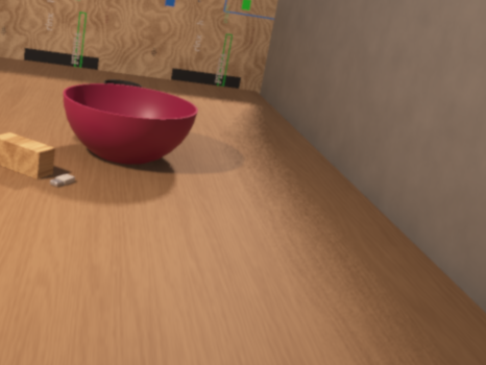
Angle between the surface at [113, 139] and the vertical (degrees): 25°
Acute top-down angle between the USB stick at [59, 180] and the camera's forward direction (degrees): 21°
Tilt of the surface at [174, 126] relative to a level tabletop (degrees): 81°
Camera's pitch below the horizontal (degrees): 19°
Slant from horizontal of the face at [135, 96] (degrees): 79°
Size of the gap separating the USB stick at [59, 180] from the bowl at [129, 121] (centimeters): 7.2 cm
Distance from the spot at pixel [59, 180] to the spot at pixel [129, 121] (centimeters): 12.1 cm
